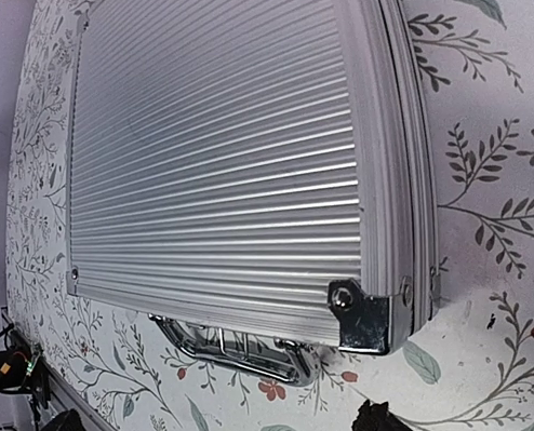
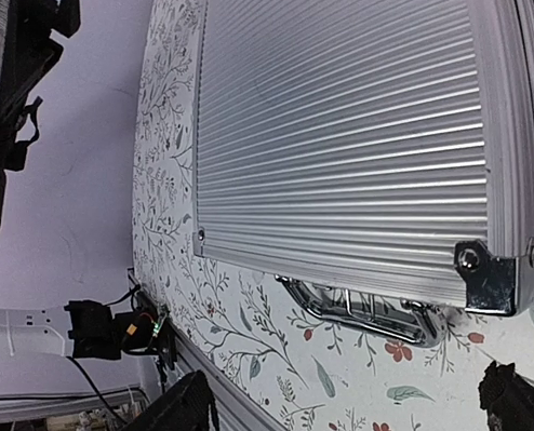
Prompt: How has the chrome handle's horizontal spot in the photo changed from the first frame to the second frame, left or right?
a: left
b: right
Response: b

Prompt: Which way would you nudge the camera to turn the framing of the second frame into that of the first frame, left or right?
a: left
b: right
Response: b

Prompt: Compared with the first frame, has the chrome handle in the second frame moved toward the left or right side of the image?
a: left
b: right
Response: b

